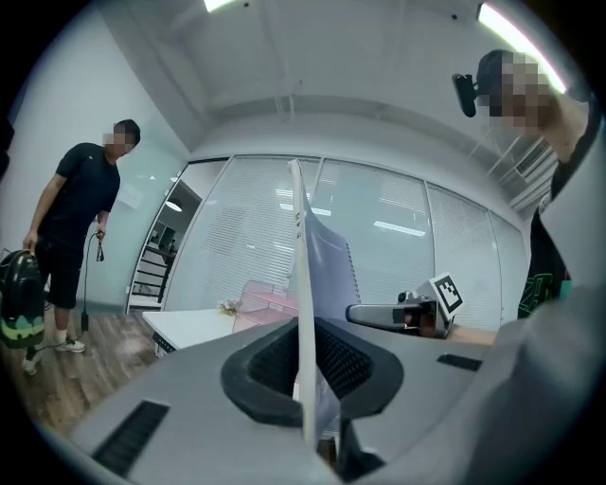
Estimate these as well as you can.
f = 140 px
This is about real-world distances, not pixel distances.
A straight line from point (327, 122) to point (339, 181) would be 1032 mm long.
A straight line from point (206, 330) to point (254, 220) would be 845 mm long.
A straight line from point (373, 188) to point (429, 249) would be 681 mm long.
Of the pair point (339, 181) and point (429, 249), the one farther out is point (339, 181).
